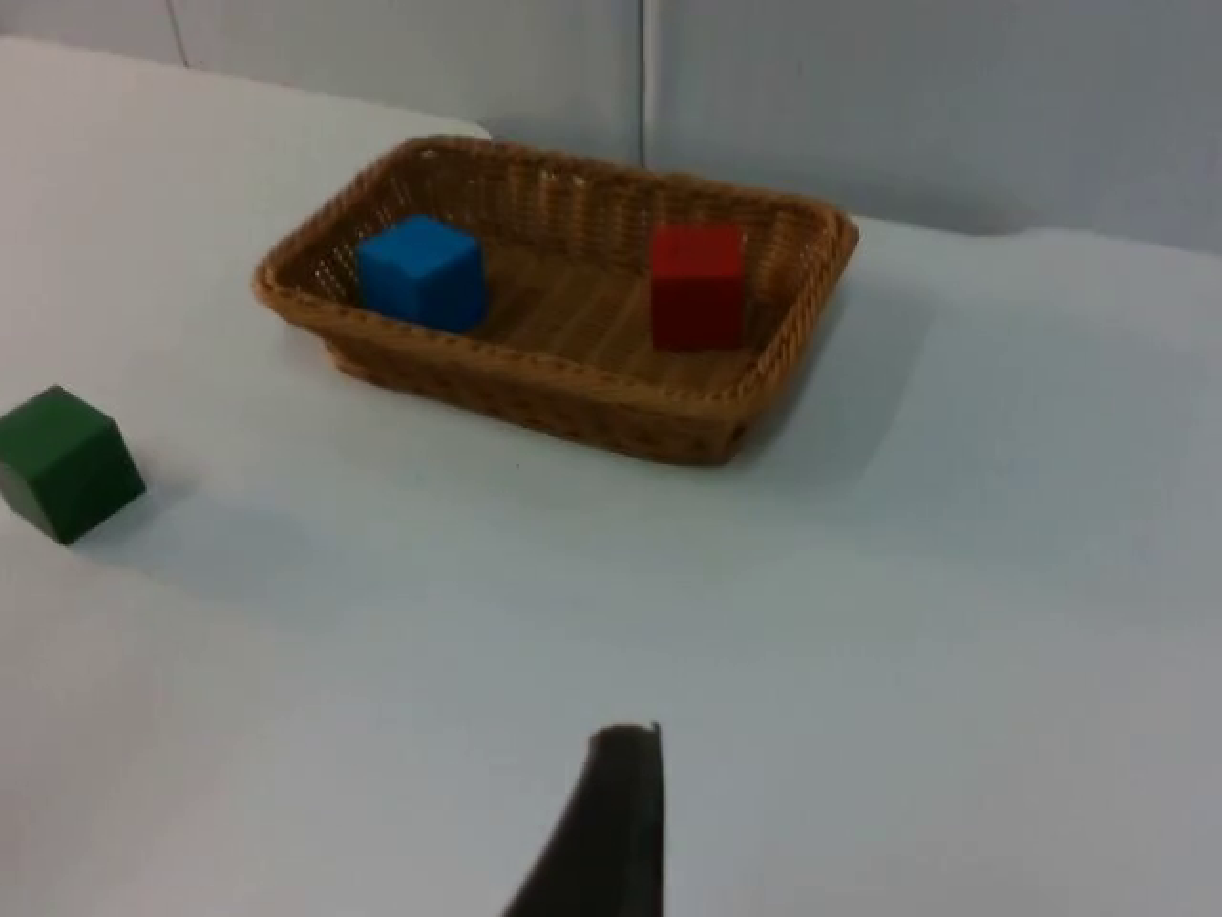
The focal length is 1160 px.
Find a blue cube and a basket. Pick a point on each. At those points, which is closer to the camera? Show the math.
Blue cube: at (422, 268), depth ≈ 62.4 cm
Basket: at (545, 224), depth ≈ 71.5 cm
Comparison: 62.4 < 71.5
Closer to the camera: blue cube
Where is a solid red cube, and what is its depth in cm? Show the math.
Position in the image: (697, 306)
Edge pixels: (697, 226), (697, 348)
Apparent span = 348 - 226 = 122 px
Real span ≈ 6.6 cm
Depth = focal length * real span / apparent span = 1160 * 6.6 / 122 = 62.8 cm
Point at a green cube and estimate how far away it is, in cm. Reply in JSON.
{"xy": [69, 476], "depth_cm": 55.3}
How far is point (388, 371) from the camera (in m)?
0.630
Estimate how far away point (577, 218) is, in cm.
70.4
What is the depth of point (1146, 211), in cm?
71.4
